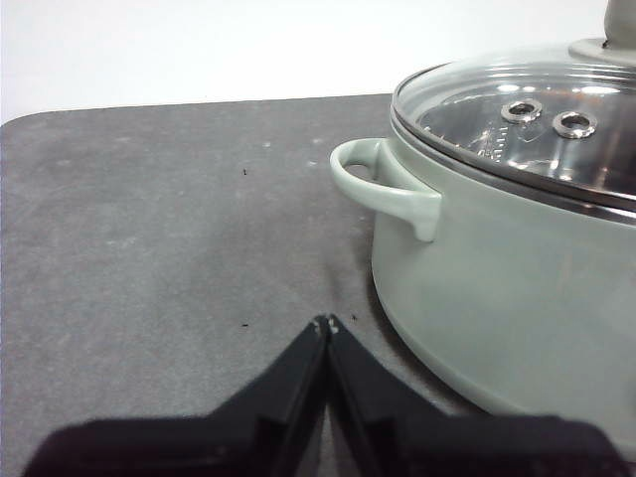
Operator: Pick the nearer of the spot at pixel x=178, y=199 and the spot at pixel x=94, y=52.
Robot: the spot at pixel x=178, y=199
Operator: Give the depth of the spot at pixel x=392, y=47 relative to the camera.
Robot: approx. 74.3 centimetres
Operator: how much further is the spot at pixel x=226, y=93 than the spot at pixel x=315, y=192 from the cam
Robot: approx. 26.8 centimetres
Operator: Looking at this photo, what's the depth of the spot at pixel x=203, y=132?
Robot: approx. 61.4 centimetres
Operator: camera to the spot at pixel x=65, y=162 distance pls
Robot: approx. 53.3 centimetres
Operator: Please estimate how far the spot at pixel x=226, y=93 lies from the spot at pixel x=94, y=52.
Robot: approx. 19.4 centimetres
